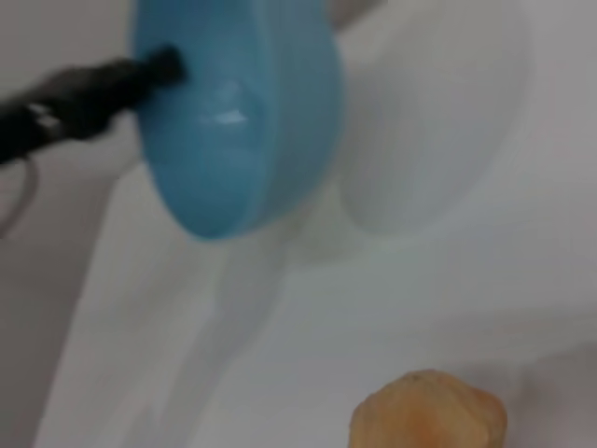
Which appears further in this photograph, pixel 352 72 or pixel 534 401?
pixel 352 72

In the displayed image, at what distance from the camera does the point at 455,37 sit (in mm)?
425

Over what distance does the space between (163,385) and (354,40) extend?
1.295ft

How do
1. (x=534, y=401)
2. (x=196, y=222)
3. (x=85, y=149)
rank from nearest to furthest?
1. (x=534, y=401)
2. (x=196, y=222)
3. (x=85, y=149)

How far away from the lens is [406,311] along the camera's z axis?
383mm

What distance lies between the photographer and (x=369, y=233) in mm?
432

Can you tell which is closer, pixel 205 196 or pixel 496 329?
pixel 496 329

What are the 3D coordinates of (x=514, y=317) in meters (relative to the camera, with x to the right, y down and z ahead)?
(0.119, 0.053, 0.324)

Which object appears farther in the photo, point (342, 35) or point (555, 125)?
point (342, 35)

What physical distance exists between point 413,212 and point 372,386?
0.125 metres

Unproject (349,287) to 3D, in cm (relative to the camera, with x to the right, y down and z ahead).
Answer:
(3.4, 4.8, 43.0)

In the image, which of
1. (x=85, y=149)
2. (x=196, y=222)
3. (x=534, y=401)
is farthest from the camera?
(x=85, y=149)

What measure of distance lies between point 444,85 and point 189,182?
0.213m

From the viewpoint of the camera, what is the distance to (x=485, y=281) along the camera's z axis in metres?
0.344

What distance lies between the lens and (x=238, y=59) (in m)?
0.449

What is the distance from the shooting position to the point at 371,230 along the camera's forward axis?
1.416ft

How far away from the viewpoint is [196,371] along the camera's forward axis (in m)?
0.555

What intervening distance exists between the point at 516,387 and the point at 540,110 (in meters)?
0.166

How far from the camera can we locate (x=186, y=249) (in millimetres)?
658

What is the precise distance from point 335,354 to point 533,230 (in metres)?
0.170

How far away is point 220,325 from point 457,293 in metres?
0.268

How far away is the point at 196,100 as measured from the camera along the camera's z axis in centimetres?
46.7

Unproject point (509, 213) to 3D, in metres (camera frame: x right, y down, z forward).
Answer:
(0.125, -0.007, 0.346)
